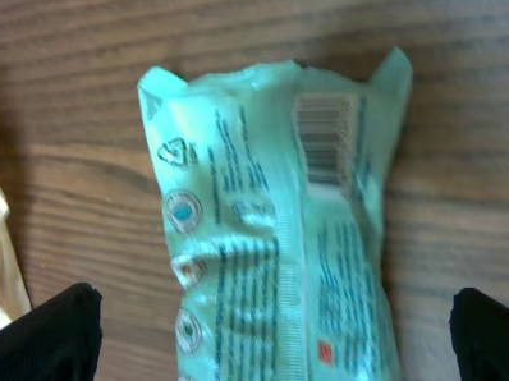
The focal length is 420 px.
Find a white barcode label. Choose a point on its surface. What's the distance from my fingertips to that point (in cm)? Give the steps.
Where the fingertips would meet: pixel (285, 307), depth ≈ 9.5 cm
White barcode label: pixel (322, 111), depth ≈ 11.2 cm
Ahead = object depth − fingertip depth = 11.2 − 9.5 = 1.7 cm
Right of the fingertips ≈ 1.0 cm
Down from the fingertips ≈ -4.6 cm
Distance = √(ahead² + right² + down²) = √(1.7² + 1.0² + (-4.6)²) = 5.0 cm
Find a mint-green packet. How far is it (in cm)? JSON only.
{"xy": [271, 136], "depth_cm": 11.3}
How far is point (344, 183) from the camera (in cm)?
11.2
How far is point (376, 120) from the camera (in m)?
0.116
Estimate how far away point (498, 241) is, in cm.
12.3
